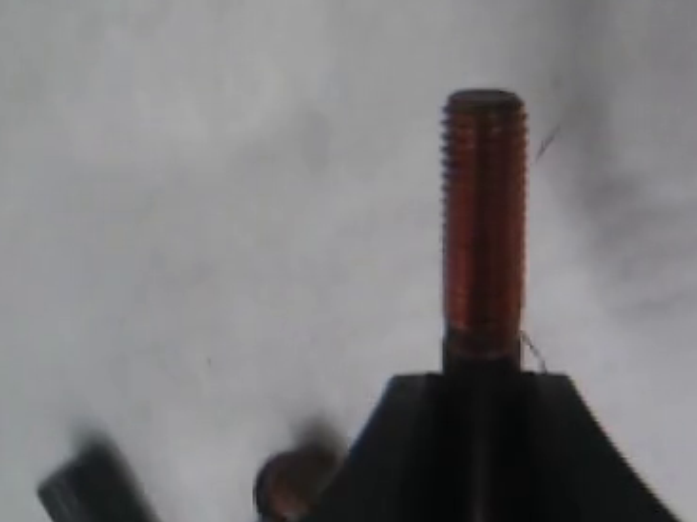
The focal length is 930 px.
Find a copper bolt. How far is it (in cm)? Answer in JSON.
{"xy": [483, 120], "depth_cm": 10.0}
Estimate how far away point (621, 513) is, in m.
0.08
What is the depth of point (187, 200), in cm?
20.6
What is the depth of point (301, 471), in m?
0.21
